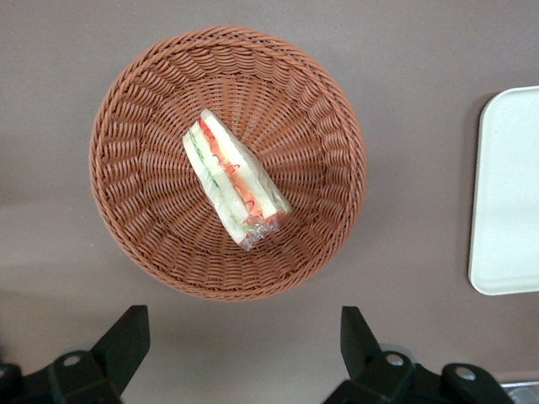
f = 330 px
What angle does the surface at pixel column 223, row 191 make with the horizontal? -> roughly 48°
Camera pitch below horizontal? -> roughly 75°
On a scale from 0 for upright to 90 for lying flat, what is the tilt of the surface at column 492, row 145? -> roughly 89°
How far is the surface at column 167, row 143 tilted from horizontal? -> roughly 9°
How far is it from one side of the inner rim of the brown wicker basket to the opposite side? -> roughly 0.273 meters
